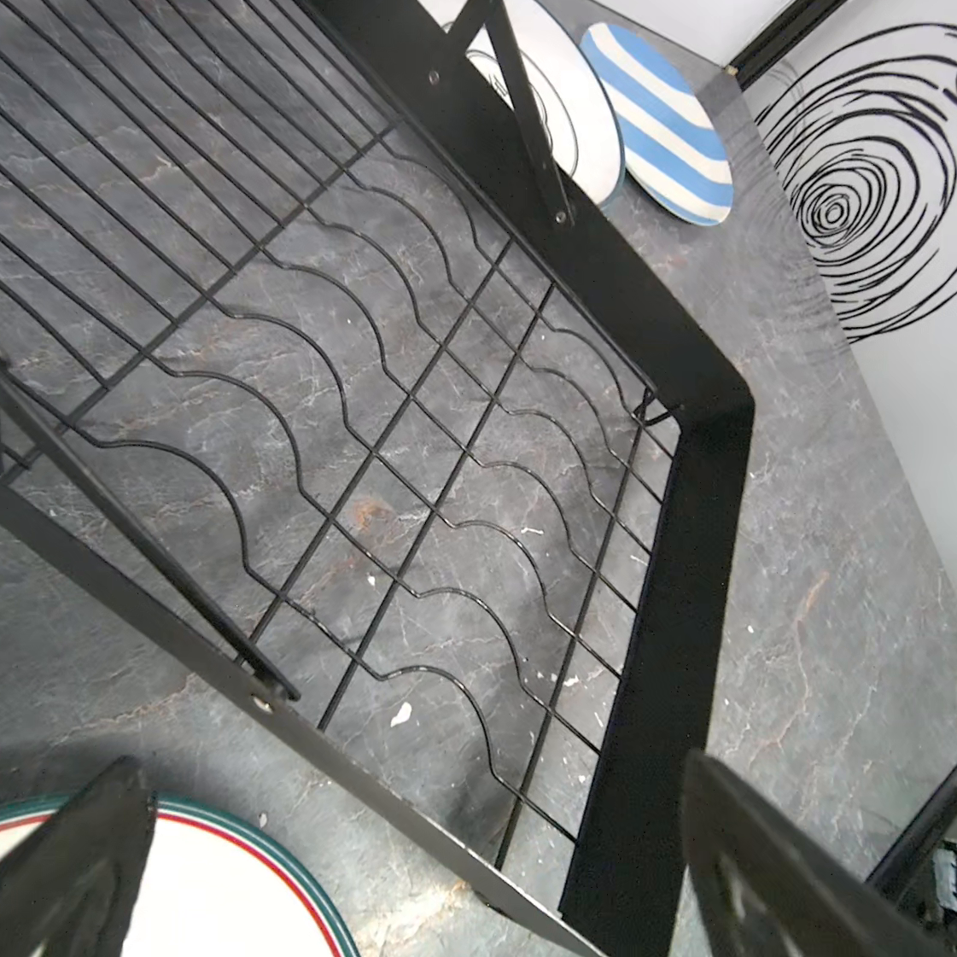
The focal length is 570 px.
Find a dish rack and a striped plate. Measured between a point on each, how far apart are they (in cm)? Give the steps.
Dish rack: pixel (119, 202), depth ≈ 23.5 cm
Striped plate: pixel (672, 142), depth ≈ 54.1 cm
Offset in the image plane ≈ 40.4 cm
Depth offset = 54.1 - 23.5 = 30.6 cm
Distance = √(offset in the image plane² + depth offset²) = √(40.4² + 30.6²) = 50.7 cm
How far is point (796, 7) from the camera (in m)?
0.674
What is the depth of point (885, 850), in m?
0.388
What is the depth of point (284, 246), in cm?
27.0
